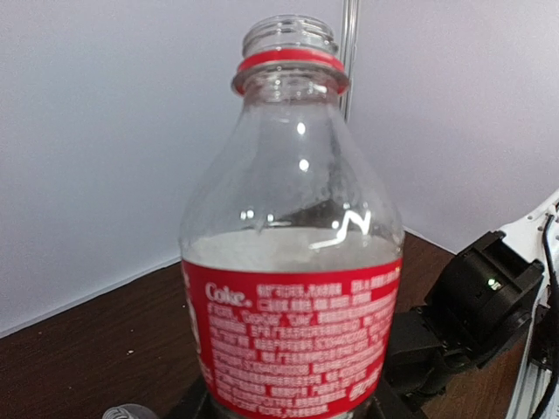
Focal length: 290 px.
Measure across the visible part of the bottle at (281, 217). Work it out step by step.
Real size ≈ 4.8 cm
Edge pixels: (184, 217), (398, 217)
Size in pixels = 398 − 184 = 214 px
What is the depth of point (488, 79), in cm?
54.5
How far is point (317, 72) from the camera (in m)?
0.065
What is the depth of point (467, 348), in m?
0.182
